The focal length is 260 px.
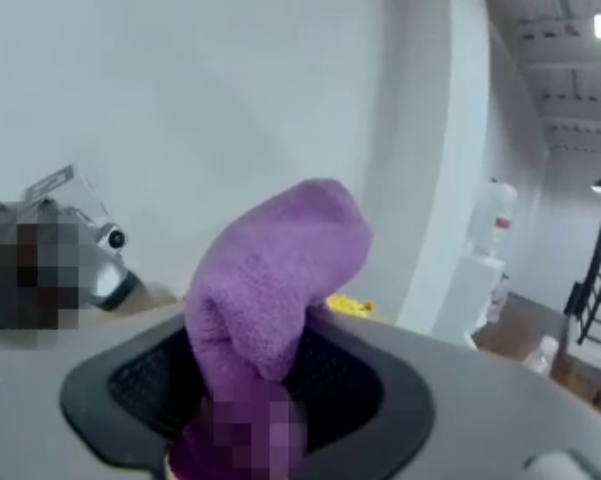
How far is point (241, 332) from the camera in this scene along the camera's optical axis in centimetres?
8.3

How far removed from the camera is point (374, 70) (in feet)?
3.174

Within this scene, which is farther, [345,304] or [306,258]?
[345,304]

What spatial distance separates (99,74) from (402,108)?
1.207 m

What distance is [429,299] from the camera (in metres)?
1.375

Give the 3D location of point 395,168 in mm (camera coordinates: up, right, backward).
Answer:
(318, 448, -1162)

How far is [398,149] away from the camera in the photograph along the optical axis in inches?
44.84

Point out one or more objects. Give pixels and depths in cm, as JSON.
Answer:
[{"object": "cloth", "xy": [275, 280], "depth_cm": 8.7}]

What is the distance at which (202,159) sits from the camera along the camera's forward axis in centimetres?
69.4

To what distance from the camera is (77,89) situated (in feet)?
1.395

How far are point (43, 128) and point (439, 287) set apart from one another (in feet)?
5.917

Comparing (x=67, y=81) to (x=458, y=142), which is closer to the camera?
(x=67, y=81)

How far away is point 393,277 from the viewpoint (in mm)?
1213

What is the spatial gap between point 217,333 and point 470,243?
1.890 metres

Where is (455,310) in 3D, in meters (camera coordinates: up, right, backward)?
(-0.471, 0.987, -1.612)

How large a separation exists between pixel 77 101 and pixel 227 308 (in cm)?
73.3

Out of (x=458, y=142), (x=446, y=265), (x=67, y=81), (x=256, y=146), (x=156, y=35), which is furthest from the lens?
(x=446, y=265)

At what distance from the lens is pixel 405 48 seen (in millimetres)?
1015
